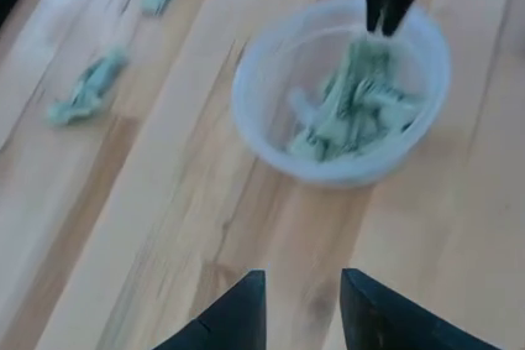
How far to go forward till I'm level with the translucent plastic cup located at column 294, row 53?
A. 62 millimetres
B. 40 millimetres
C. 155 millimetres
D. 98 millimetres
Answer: C
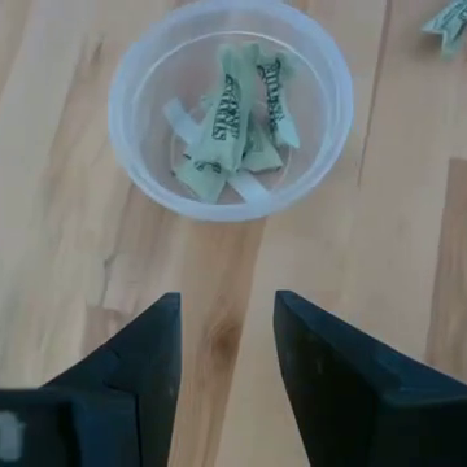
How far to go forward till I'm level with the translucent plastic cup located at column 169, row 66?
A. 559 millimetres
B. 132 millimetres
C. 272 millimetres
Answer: B
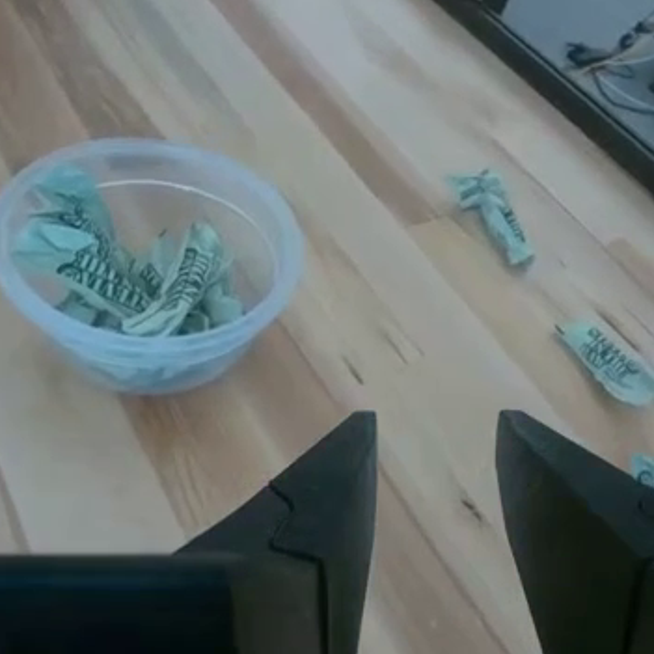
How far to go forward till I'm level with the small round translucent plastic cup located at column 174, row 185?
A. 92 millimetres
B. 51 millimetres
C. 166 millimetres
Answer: C
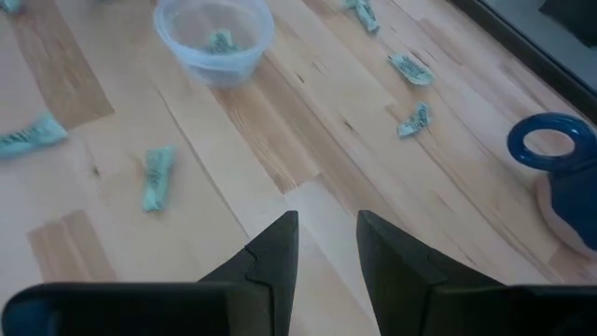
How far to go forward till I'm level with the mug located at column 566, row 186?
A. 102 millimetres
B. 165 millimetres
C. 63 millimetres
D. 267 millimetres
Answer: B
